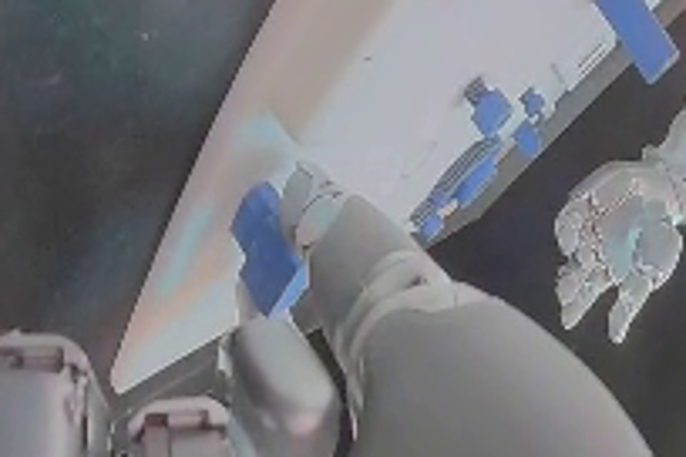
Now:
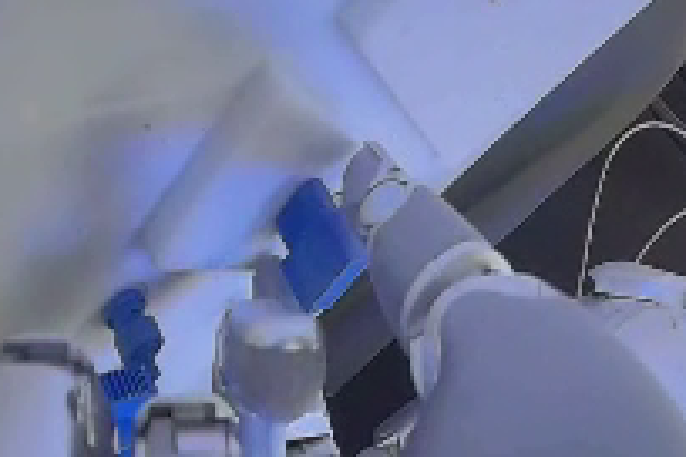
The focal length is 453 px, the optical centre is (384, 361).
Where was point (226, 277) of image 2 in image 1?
[543, 81]
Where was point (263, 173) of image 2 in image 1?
[593, 31]
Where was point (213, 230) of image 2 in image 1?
[571, 53]
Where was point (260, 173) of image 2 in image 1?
[593, 31]
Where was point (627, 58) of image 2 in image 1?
out of view
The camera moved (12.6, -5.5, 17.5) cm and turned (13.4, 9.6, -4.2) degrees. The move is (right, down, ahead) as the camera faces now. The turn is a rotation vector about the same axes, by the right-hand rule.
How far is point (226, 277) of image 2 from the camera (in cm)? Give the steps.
Same point in image 1: (543, 81)
Lens distortion: too large to triangulate
Depth by eye ≈ 15.7 cm
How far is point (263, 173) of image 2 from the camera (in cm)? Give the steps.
Same point in image 1: (593, 31)
Lens distortion: too large to triangulate
Depth by eye ≈ 11.0 cm
